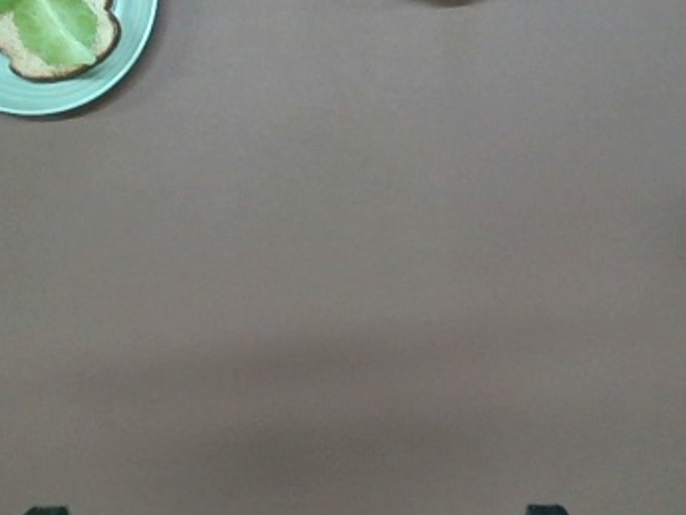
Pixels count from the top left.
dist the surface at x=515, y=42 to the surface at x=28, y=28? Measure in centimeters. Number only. 38.5
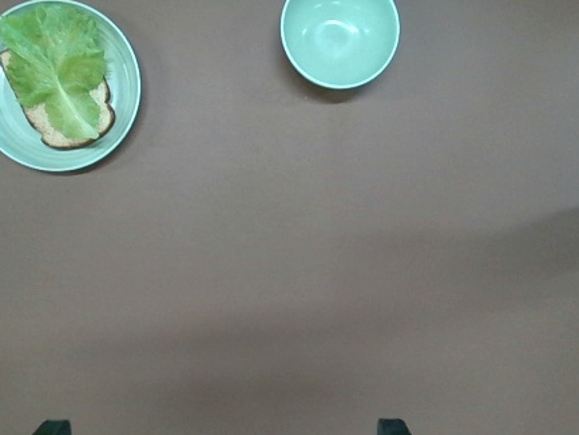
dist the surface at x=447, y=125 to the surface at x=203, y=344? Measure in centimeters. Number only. 41.1
